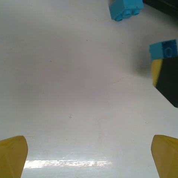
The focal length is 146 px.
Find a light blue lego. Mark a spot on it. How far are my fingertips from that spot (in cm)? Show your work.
Where the fingertips would meet: at (89, 143), depth ≈ 9.4 cm
Light blue lego: at (163, 49), depth ≈ 18.8 cm
Ahead = object depth − fingertip depth = 18.8 − 9.4 = 9.4 cm
Right of the fingertips ≈ 9.9 cm
Down from the fingertips ≈ -8.5 cm
Total distance = √(ahead² + right² + down²) = √(9.4² + 9.9² + (-8.5)²) = 16.1 cm
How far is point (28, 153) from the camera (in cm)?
16.5
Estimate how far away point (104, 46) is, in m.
0.205
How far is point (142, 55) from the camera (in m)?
0.231
